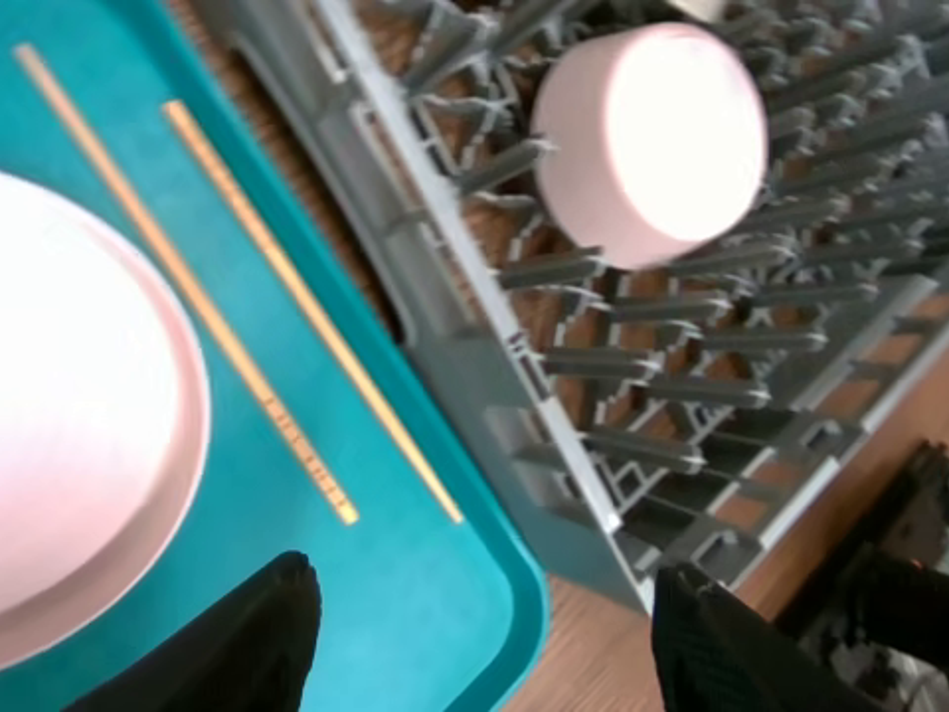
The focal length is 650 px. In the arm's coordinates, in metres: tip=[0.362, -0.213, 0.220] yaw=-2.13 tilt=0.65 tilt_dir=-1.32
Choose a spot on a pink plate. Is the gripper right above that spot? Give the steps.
Pink plate: pixel (32, 386)
Going straight down, the gripper lands at: (261, 427)
Error right in the picture: about -0.086 m
Error up in the picture: about 0.021 m
Picture right, in the arm's axes = (cos(yaw), sin(yaw)) = (cos(-2.13), sin(-2.13)) = (-0.531, -0.848)
Picture up, in the arm's axes = (-sin(yaw), cos(yaw)) = (0.848, -0.531)
Move = error right * picture right + error up * picture up = -0.086 * (-0.531, -0.848) + 0.021 * (0.848, -0.531) = (0.063, 0.062) m
Target = tip + move = (0.362, -0.213) + (0.063, 0.062) = (0.425, -0.151) m
Distance to move = sqrt(0.063^2 + 0.062^2) = 0.088 m
Lined up (within 0.02 m)? 0.088 >= 0.02, so no
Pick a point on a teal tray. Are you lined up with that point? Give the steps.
Teal tray: pixel (435, 594)
Going straight down, the gripper lands at: (261, 427)
Error right in the picture: about 0.087 m
Error up in the picture: about -0.090 m
Picture right, in the arm's axes = (cos(yaw), sin(yaw)) = (cos(-2.13), sin(-2.13)) = (-0.531, -0.848)
Picture up, in the arm's axes = (-sin(yaw), cos(yaw)) = (0.848, -0.531)
Move = error right * picture right + error up * picture up = 0.087 * (-0.531, -0.848) + (-0.090) * (0.848, -0.531) = (-0.123, -0.026) m
Target = tip + move = (0.362, -0.213) + (-0.123, -0.026) = (0.239, -0.239) m
Distance to move = sqrt((-0.123)^2 + (-0.026)^2) = 0.126 m
Lined up (within 0.02 m)? 0.126 >= 0.02, so no
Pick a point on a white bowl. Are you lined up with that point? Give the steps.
White bowl: pixel (651, 117)
Going straight down, the gripper lands at: (261, 427)
Error right in the picture: about 0.145 m
Error up in the picture: about 0.137 m
Picture right, in the arm's axes = (cos(yaw), sin(yaw)) = (cos(-2.13), sin(-2.13)) = (-0.531, -0.848)
Picture up, in the arm's axes = (-sin(yaw), cos(yaw)) = (0.848, -0.531)
Move = error right * picture right + error up * picture up = 0.145 * (-0.531, -0.848) + 0.137 * (0.848, -0.531) = (0.039, -0.196) m
Target = tip + move = (0.362, -0.213) + (0.039, -0.196) = (0.401, -0.409) m
Distance to move = sqrt(0.039^2 + (-0.196)^2) = 0.200 m
Lined up (within 0.02 m)? 0.200 >= 0.02, so no
